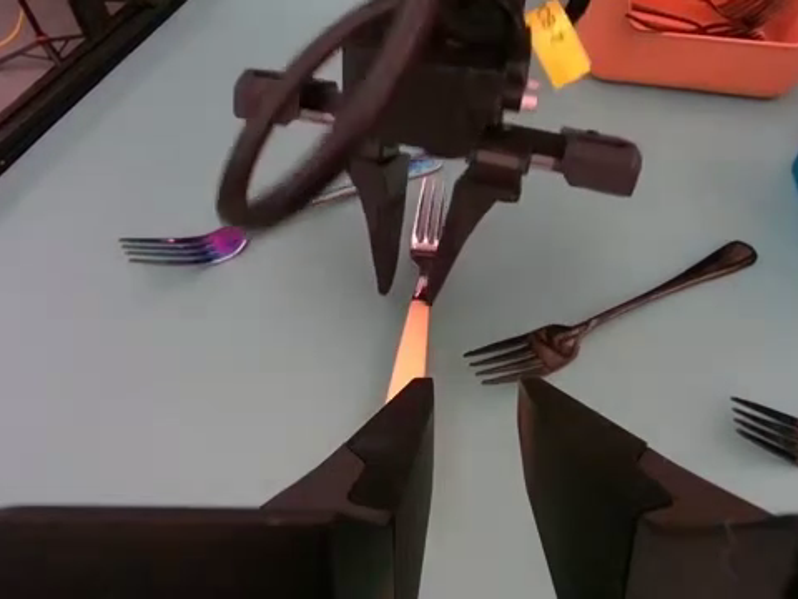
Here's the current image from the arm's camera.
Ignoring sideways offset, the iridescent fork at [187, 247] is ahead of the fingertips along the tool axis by 20.4 centimeters.
